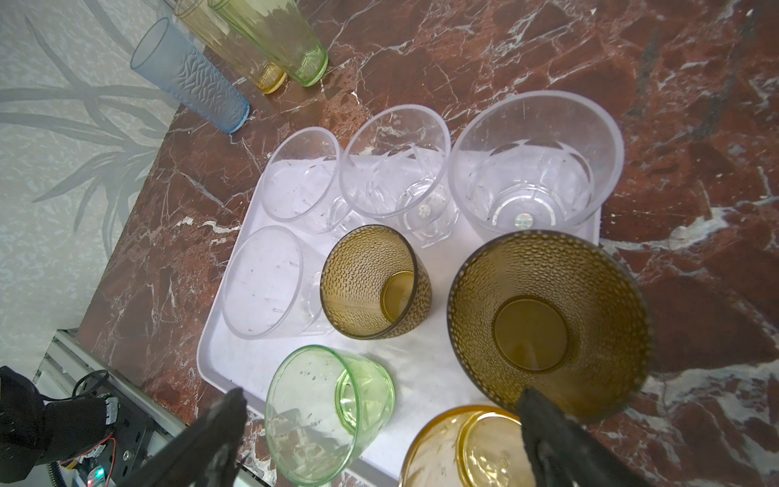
Planning a pinch grasp on the tall frosted blue-grey tumbler near (168, 61): how wide is it?
A) 71 mm B) 48 mm
=> A)
Let me know the depth of the tall light green tumbler near (272, 22).
A) 337 mm B) 155 mm C) 735 mm
=> A)
